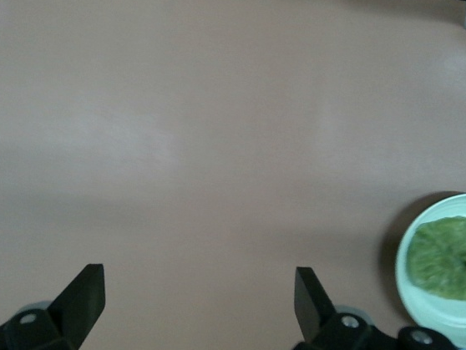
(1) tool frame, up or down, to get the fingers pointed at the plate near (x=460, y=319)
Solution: It's down in the gripper's frame.
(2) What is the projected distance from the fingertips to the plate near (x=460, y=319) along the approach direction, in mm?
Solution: I'd say 244 millimeters.
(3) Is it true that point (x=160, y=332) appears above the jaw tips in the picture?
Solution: No.
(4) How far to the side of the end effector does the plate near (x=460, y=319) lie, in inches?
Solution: Best guess: 12.8 inches to the right.
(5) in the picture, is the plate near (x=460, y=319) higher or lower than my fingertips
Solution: The plate near (x=460, y=319) is lower in the picture.
